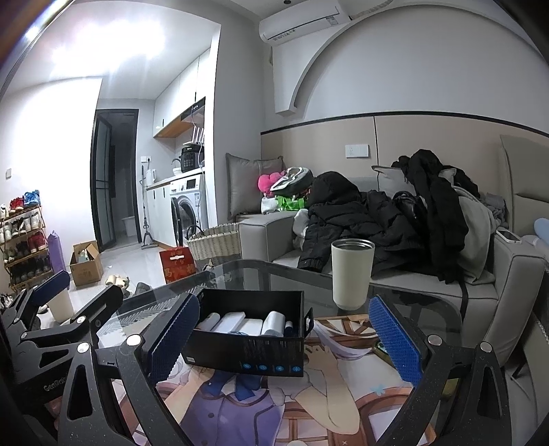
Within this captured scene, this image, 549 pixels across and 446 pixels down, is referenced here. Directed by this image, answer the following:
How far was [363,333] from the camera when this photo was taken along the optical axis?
311mm

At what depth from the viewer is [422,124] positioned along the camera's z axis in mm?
1007

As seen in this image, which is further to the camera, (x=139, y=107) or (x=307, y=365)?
(x=139, y=107)

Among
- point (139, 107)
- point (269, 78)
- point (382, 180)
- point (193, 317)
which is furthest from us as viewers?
point (139, 107)

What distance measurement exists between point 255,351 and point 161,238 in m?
2.758

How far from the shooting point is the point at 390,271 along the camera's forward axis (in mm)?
748

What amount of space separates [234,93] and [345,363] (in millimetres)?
1930

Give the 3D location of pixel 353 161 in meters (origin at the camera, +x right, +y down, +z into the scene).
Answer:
(0.497, -0.542, 1.365)

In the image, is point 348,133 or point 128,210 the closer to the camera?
point 348,133

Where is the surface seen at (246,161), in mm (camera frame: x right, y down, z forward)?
(-286, -601, 1555)

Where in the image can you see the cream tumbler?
[351,272]

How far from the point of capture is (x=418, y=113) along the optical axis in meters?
1.002

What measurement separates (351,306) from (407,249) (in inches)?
17.80

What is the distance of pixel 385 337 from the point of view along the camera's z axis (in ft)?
0.278

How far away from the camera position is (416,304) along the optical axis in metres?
0.389

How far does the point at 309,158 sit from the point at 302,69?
0.824 metres

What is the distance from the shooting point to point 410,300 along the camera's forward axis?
1.337 ft

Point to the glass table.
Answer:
(261, 274)

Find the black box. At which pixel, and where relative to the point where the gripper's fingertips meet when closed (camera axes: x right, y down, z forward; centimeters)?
[252, 329], offset (-4.9, 10.6, 17.7)

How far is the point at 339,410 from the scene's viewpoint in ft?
0.572
